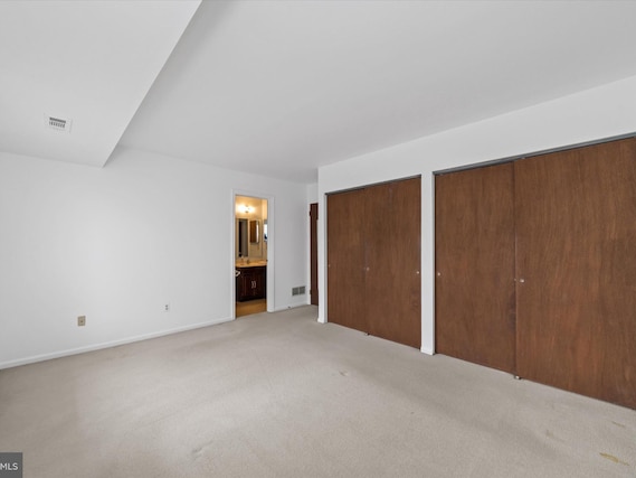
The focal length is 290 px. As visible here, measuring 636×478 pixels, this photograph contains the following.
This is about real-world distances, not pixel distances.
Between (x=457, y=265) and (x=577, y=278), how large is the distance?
38.1 inches

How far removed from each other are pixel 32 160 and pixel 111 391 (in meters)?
2.62

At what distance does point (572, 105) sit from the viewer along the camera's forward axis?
259 centimetres

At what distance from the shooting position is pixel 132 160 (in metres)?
3.74

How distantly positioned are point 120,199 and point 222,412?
2.96m

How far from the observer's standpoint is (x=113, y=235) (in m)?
3.60

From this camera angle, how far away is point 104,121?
224 centimetres

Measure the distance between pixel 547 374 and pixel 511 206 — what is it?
1550 mm

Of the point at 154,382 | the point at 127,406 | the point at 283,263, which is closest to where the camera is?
the point at 127,406

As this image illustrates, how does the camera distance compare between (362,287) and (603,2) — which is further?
(362,287)

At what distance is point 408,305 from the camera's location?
3.73 m

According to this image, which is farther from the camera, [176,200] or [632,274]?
[176,200]

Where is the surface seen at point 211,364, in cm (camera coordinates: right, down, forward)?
(-114, 133, 306)

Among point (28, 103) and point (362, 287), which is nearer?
point (28, 103)

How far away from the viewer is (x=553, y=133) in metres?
2.68

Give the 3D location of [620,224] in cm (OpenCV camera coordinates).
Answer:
(233, -11, 241)

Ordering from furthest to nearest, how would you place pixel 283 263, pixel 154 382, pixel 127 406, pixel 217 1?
1. pixel 283 263
2. pixel 154 382
3. pixel 127 406
4. pixel 217 1

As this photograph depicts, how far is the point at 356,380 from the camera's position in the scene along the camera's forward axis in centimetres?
278

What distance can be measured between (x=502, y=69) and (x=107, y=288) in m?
4.57

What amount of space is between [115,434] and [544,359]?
11.5 ft

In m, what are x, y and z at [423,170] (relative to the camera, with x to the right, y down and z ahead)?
(1.22, -0.80, 3.54)

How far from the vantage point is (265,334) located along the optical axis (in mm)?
4078

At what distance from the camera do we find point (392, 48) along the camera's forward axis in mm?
1887
